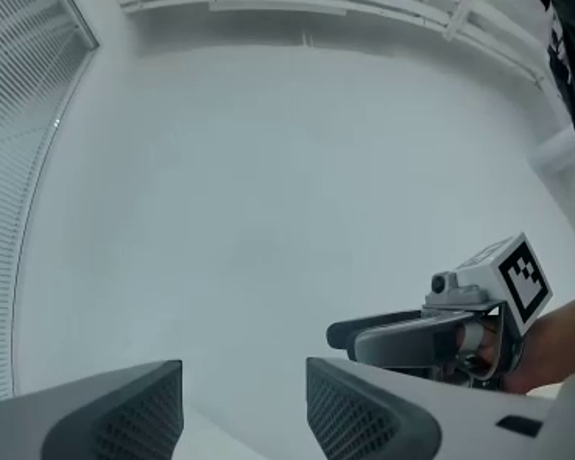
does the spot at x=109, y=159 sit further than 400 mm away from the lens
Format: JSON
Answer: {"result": true}
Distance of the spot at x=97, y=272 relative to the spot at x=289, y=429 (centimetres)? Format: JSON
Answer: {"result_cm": 96.3}
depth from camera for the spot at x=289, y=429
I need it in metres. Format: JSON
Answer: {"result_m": 0.644}
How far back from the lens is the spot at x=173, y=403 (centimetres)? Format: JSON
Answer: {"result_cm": 9.6}
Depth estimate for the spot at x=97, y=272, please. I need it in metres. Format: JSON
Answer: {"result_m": 0.782}
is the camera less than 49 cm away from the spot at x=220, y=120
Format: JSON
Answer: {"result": false}
